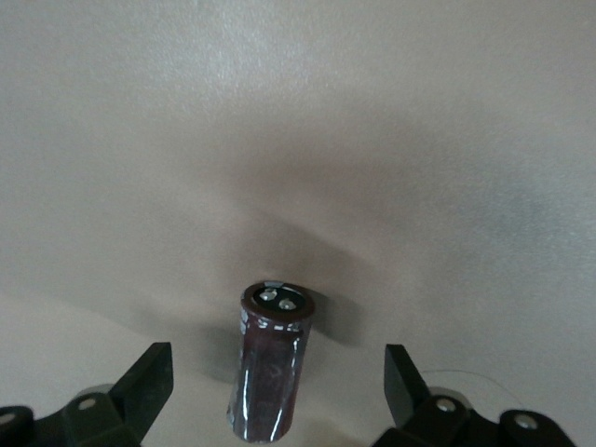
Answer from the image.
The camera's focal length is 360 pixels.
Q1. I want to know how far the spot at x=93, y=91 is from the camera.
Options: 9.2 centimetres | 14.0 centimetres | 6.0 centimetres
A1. 14.0 centimetres

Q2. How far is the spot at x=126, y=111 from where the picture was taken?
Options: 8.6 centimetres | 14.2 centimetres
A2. 14.2 centimetres

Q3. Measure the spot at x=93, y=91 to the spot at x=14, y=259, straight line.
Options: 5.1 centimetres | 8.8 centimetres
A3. 8.8 centimetres

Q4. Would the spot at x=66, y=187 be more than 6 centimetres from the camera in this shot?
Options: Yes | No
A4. Yes

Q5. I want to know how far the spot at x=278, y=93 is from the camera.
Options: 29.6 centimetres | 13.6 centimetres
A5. 13.6 centimetres

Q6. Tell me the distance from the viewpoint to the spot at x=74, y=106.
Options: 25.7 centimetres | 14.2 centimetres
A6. 14.2 centimetres

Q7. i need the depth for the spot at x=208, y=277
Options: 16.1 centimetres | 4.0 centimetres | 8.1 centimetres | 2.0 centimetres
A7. 16.1 centimetres

